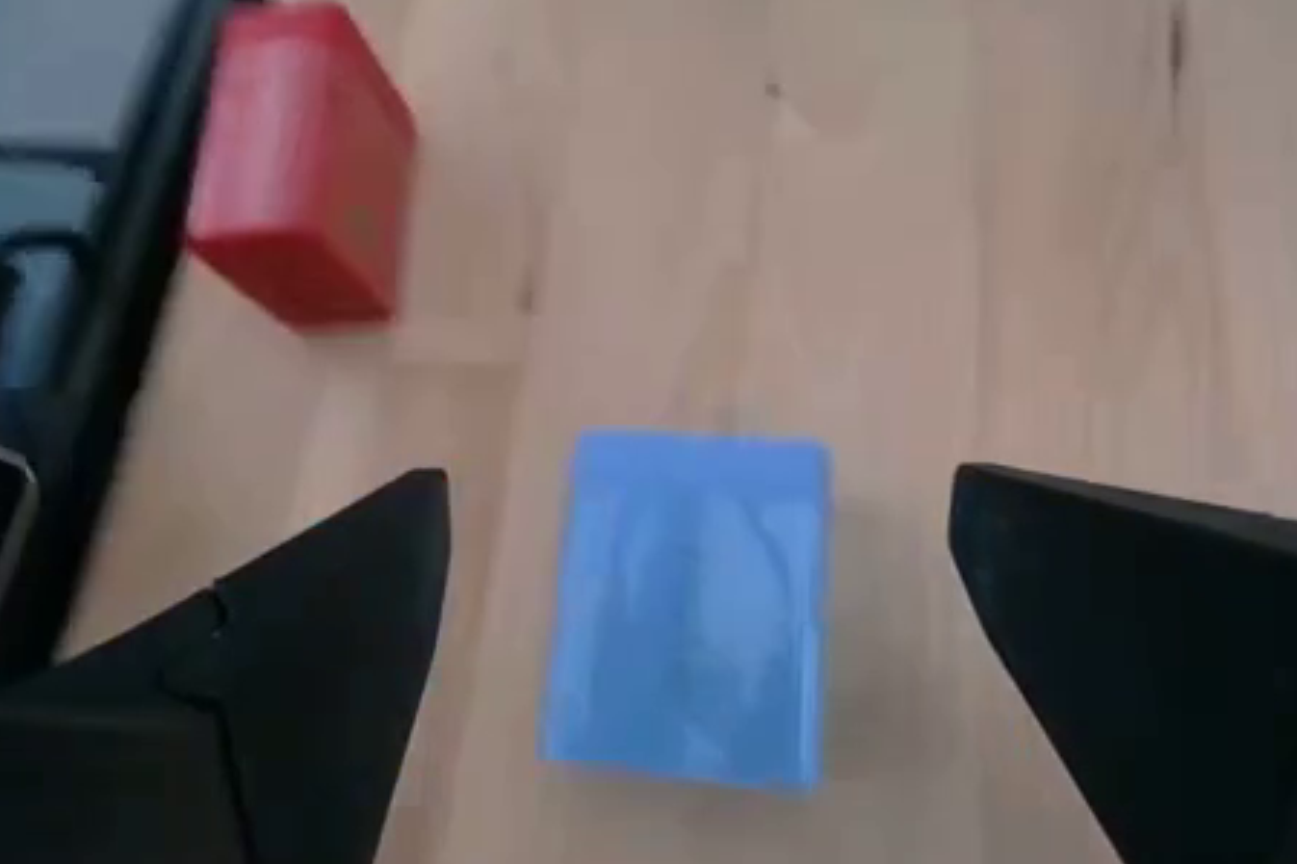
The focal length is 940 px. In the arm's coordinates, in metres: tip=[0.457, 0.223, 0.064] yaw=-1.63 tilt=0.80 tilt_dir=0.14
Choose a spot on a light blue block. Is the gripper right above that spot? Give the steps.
Light blue block: pixel (686, 602)
Going straight down, the gripper lands at: (748, 582)
Offset right in the image ≈ -0.010 m
Offset up in the image ≈ -0.003 m
Image right, in the arm's axes = (cos(yaw), sin(yaw)) = (cos(-1.63), sin(-1.63)) = (-0.059, -0.998)
Image up, in the arm's axes = (-sin(yaw), cos(yaw)) = (0.998, -0.059)
Move = offset right × image right + offset up × image up = -0.010 × (-0.059, -0.998) + (-0.003) × (0.998, -0.059) = (-0.002, 0.010) m
Target = tip + move = (0.457, 0.223) + (-0.002, 0.010) = (0.455, 0.233) m
Length of the move = √((-0.002)² + 0.010²) = 0.010 m
Lined up (within 0.02 m)? 0.010 < 0.02, so yes
